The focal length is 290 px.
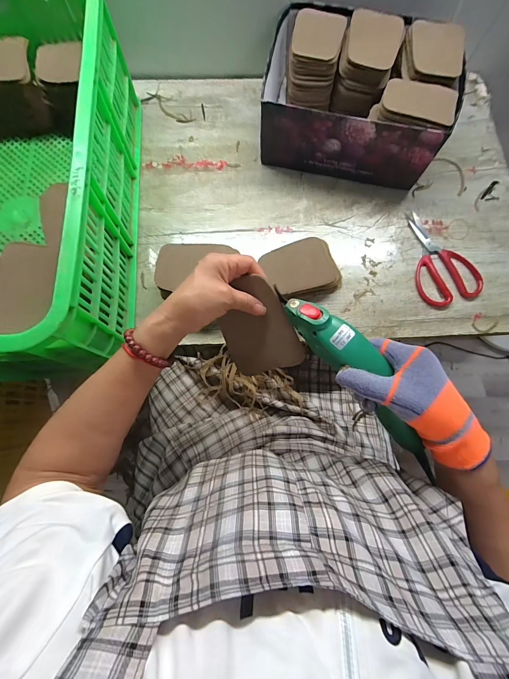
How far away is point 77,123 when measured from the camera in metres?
0.346

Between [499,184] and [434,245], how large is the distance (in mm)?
219

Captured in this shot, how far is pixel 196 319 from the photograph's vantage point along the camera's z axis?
0.299m

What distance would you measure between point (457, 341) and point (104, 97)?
1223 mm

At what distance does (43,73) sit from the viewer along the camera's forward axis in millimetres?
512

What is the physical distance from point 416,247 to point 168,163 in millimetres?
513

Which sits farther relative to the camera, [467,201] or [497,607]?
[467,201]

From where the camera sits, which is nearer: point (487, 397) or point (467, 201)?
point (467, 201)

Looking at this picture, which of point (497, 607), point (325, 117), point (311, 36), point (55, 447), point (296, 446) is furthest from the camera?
point (311, 36)

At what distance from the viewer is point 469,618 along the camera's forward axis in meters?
0.178

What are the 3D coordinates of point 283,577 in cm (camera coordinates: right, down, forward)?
(1.7, 13.6, 16.6)

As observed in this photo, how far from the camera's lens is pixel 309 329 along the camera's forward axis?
0.298 m

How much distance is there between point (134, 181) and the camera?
557 mm

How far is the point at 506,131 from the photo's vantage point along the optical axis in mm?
919

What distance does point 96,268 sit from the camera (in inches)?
14.91

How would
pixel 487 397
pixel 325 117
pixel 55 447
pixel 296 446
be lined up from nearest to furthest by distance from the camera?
pixel 55 447 → pixel 296 446 → pixel 325 117 → pixel 487 397

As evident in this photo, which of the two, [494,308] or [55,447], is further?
[494,308]

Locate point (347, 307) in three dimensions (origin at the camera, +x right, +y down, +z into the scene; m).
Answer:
(0.164, -0.057, 0.510)

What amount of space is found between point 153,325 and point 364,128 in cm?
47.6

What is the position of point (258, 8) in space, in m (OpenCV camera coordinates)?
(0.009, -0.693, 0.605)

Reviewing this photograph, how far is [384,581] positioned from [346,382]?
0.480ft

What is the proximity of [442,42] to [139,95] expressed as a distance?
59.2 centimetres

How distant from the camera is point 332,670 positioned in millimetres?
147
